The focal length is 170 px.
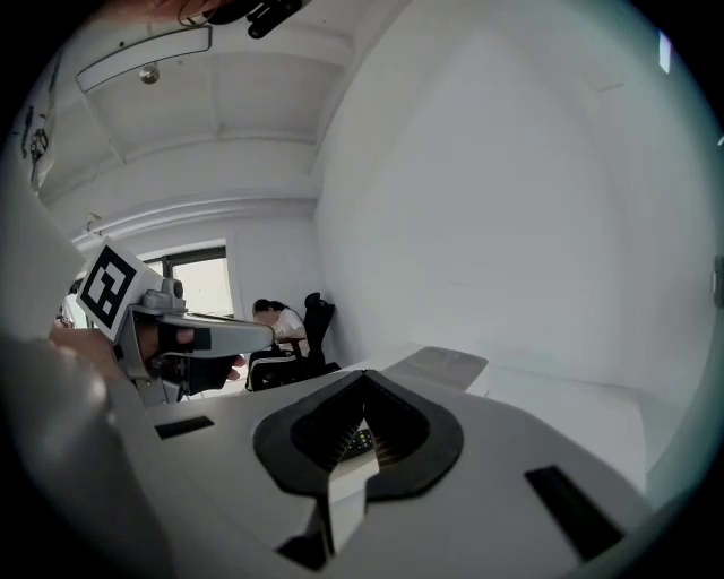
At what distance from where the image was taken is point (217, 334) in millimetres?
109

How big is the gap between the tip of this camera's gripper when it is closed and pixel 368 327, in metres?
1.017

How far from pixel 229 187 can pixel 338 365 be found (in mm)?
2408

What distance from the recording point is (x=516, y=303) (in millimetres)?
349

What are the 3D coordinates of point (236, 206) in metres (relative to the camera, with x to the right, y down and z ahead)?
(-1.271, -0.816, 1.367)

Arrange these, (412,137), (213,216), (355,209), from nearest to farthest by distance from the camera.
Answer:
(412,137) → (355,209) → (213,216)

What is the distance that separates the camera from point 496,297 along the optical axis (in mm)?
398

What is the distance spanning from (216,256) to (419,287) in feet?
7.266

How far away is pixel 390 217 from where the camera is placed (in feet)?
2.401

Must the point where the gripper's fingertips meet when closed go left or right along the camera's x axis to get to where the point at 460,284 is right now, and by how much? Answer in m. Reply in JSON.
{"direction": "right", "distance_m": 0.307}

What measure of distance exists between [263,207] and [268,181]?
0.366 m

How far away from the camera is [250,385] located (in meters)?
1.146

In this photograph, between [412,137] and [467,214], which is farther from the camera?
[412,137]

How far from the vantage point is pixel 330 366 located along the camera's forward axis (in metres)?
1.976

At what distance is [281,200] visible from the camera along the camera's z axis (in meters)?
1.525

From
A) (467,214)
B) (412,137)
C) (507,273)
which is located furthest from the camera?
(412,137)

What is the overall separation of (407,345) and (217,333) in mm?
761

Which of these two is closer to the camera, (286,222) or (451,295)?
(451,295)

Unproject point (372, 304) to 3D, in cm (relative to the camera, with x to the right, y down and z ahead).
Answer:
(4.6, 9.7, 100.5)

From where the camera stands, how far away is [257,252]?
1.669m

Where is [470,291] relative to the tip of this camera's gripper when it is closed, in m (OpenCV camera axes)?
(0.323, -0.045, 0.362)

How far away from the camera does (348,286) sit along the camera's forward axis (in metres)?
1.275

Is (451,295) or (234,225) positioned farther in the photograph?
(234,225)

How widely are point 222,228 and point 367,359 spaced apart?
2.010 meters

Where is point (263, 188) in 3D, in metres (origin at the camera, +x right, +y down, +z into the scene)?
(-0.952, -0.935, 1.321)

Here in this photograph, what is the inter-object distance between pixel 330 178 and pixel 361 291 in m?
0.996

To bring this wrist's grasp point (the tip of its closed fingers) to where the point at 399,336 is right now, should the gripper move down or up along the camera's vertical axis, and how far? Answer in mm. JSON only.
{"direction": "down", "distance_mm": 185}
